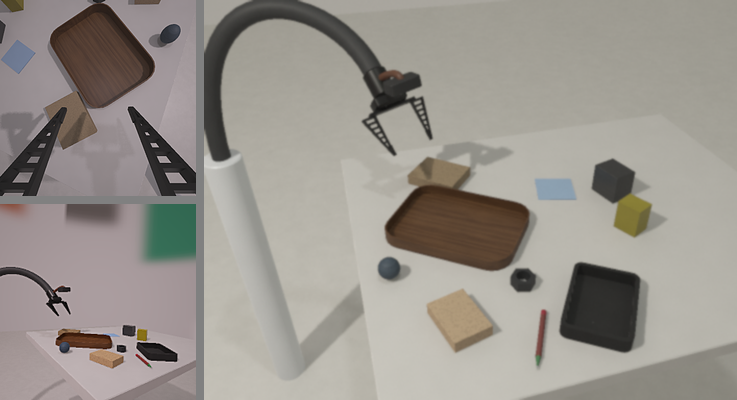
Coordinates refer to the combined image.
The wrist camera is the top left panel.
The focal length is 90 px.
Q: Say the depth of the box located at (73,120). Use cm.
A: Around 22.0 cm
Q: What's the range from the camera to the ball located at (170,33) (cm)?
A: Around 21.9 cm
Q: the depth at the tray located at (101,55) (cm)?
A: Around 25.8 cm
